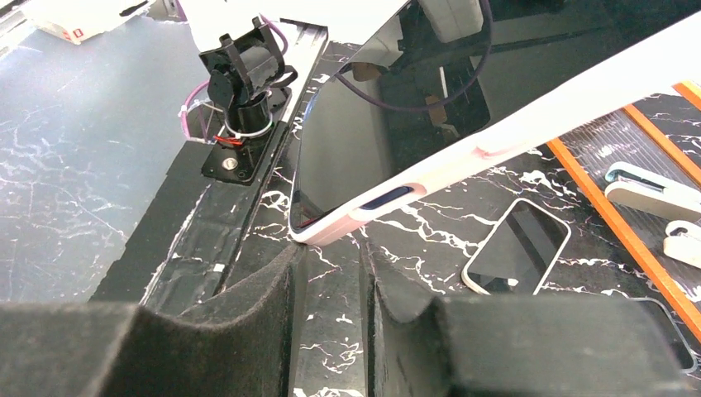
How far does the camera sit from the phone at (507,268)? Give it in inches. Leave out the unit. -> 16.1
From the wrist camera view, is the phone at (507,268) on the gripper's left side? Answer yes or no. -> No.
